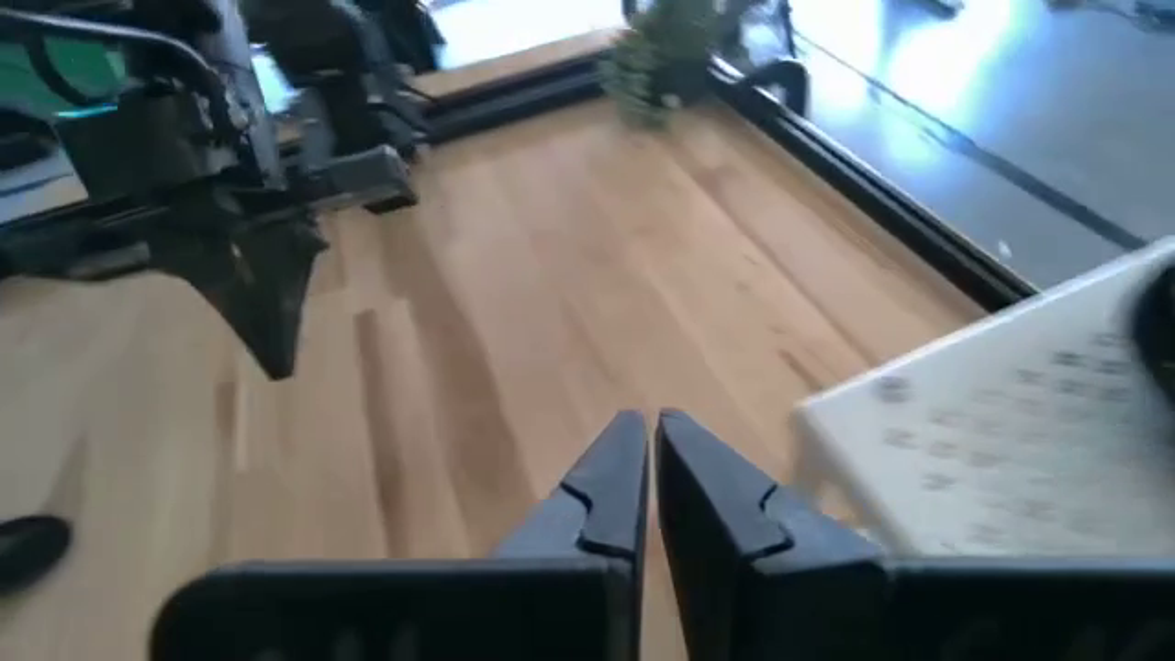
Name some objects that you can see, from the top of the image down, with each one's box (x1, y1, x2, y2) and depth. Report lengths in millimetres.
green plant: [600, 0, 718, 127]; 563 mm
white perforated board: [797, 241, 1175, 555]; 172 mm
black round object: [0, 516, 72, 597]; 350 mm

